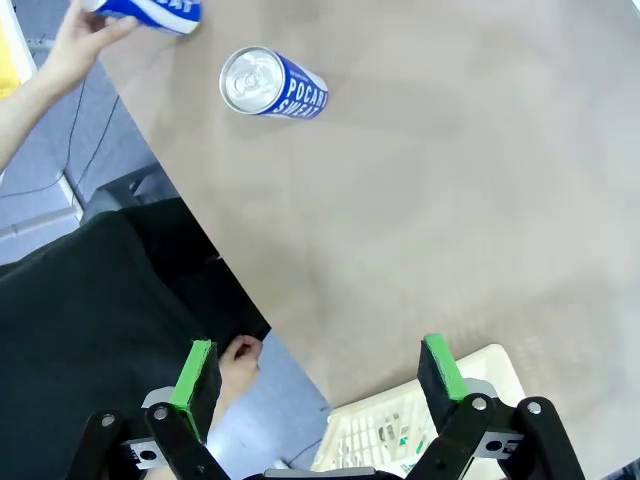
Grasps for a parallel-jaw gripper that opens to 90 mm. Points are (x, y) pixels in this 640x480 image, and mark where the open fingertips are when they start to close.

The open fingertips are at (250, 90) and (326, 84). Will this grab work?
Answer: No

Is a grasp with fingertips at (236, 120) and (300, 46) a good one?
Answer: Yes

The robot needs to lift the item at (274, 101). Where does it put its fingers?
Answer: [[252, 127], [281, 42]]

